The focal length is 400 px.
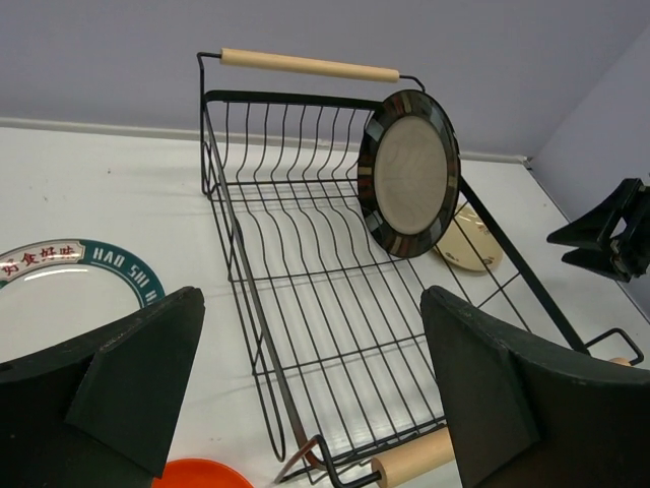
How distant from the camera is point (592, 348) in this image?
606 mm

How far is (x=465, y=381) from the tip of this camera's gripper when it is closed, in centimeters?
6.4

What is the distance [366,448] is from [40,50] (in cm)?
63.4

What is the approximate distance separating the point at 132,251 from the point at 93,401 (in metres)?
0.44

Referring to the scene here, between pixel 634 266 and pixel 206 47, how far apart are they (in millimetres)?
634

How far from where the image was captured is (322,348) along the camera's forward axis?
47.4cm

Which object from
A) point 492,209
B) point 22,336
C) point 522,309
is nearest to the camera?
point 22,336

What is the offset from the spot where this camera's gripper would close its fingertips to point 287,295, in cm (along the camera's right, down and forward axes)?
(-4.5, 4.1, 35.6)

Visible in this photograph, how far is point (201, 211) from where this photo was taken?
55.0 cm

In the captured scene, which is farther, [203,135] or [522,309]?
[522,309]

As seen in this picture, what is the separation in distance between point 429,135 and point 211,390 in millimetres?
383

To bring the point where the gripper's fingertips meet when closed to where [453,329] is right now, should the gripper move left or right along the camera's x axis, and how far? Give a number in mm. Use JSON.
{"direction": "right", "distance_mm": 43}

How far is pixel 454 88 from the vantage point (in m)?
0.73

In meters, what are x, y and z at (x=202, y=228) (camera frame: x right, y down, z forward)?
(-0.168, -0.029, 0.532)

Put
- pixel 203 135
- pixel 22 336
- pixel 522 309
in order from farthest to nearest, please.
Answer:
pixel 522 309 > pixel 203 135 > pixel 22 336

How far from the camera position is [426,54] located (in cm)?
66.0

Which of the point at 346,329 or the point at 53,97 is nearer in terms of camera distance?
the point at 346,329

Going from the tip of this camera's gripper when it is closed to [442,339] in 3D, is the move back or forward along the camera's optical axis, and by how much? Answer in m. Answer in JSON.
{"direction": "back", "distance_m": 0.021}

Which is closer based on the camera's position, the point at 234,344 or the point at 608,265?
the point at 234,344

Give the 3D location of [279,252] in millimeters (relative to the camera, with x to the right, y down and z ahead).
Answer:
(-66, 4, 546)

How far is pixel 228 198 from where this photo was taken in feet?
1.26

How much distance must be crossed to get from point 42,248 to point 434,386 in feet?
1.56

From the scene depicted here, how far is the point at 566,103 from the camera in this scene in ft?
2.73

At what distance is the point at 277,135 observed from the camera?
0.69 m

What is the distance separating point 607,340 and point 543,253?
0.572ft

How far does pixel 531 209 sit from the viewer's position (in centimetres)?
80.5

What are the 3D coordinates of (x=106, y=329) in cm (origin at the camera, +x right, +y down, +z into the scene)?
(-5.6, 2.0, 10.0)
